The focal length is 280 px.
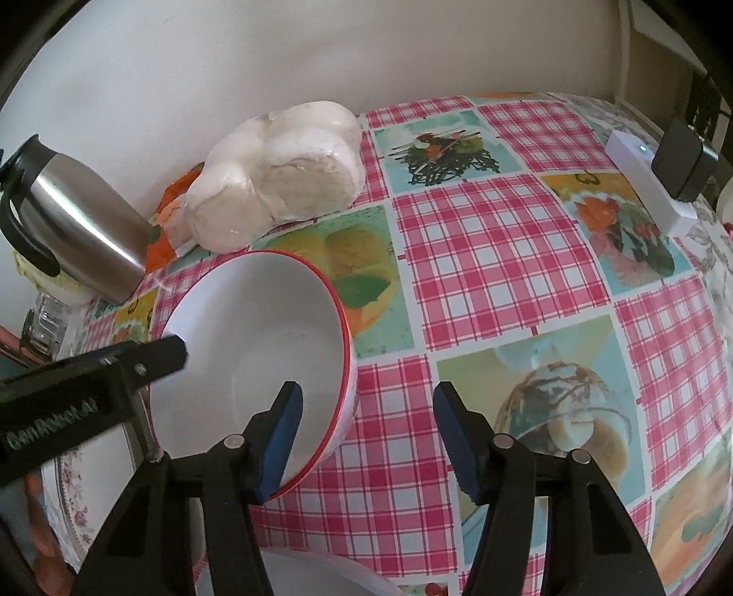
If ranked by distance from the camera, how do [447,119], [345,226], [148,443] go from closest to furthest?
[148,443] < [345,226] < [447,119]

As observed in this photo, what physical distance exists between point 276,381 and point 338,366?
4.2 centimetres

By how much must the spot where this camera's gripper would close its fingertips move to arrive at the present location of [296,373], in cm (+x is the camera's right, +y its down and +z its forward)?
(-4.0, -0.3, 2.5)

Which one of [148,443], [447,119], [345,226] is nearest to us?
[148,443]

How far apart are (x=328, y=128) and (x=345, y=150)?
0.087 feet

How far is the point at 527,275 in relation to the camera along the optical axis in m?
0.15

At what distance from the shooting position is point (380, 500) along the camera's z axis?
12.1 cm

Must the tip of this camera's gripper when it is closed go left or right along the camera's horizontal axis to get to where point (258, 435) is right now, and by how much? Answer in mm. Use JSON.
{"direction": "left", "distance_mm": 35}

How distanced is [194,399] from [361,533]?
116mm

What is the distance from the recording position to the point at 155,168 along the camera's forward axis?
0.30m

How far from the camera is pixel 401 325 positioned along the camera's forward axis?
15.6cm

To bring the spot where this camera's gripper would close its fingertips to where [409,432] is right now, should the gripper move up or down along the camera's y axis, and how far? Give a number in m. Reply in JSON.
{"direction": "down", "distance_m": 0.023}

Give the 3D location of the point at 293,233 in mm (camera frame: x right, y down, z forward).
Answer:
(-57, -65, 210)

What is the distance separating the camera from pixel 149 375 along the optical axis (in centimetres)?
9.8

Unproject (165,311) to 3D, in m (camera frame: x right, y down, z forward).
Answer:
(-0.195, -0.004, 0.223)

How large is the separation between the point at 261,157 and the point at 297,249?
74 millimetres

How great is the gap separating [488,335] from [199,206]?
0.690 feet

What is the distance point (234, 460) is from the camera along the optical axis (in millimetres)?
66

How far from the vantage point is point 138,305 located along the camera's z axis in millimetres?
250

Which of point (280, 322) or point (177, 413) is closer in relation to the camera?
point (177, 413)

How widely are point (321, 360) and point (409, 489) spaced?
8.3 cm

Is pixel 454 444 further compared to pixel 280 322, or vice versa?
pixel 280 322

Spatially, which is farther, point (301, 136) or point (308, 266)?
point (301, 136)

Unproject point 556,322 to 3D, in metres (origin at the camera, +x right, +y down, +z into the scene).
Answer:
(0.108, 0.004, 0.131)

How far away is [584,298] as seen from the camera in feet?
0.43

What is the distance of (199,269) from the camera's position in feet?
0.75

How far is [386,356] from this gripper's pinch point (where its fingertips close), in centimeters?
2.8
